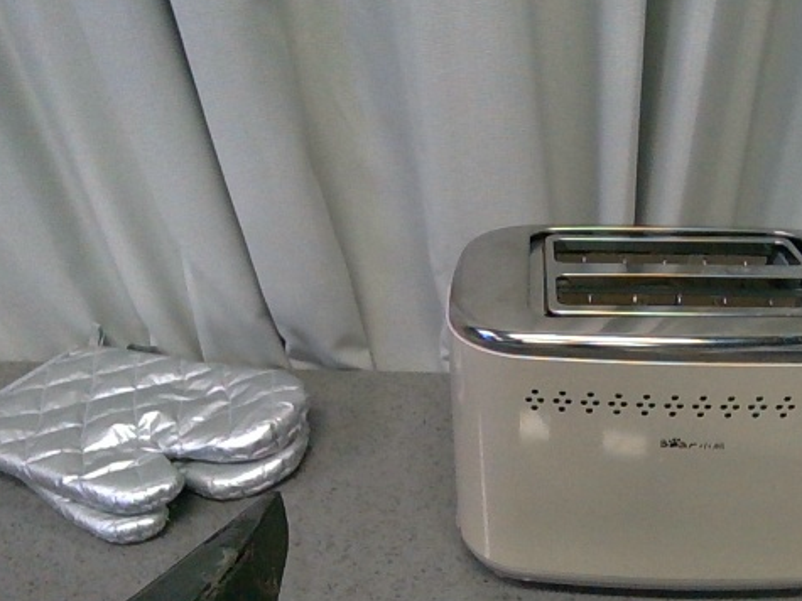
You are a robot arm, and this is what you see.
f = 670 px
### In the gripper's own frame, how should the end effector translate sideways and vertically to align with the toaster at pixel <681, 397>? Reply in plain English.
Move the gripper 7.9 cm to the right and 10.6 cm down.

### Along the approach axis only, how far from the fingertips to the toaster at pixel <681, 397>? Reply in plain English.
About 19.1 cm, forward only.

